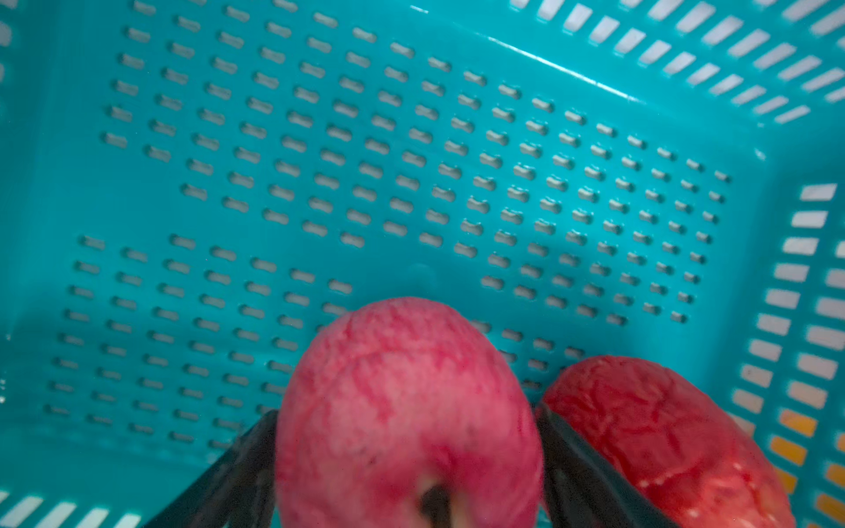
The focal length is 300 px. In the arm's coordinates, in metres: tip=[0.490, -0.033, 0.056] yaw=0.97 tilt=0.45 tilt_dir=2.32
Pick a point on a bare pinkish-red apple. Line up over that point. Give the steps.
Bare pinkish-red apple: at (406, 389)
Going straight down, the gripper lands at: (407, 384)
Offset right in the image ≈ -0.006 m
Offset up in the image ≈ 0.028 m
Image right, in the arm's axes = (cos(yaw), sin(yaw)) = (cos(0.97), sin(0.97)) = (0.565, 0.825)
Image up, in the arm's axes = (-sin(yaw), cos(yaw)) = (-0.825, 0.565)
Move = offset right · image right + offset up · image up = -0.006 · (0.565, 0.825) + 0.028 · (-0.825, 0.565) = (-0.026, 0.011) m
Target = tip + move = (0.490, -0.033) + (-0.026, 0.011) = (0.464, -0.022) m
Length of the move = √((-0.026)² + 0.011²) = 0.028 m
Lined up already (within 0.02 m)? 0.028 ≥ 0.02, so no
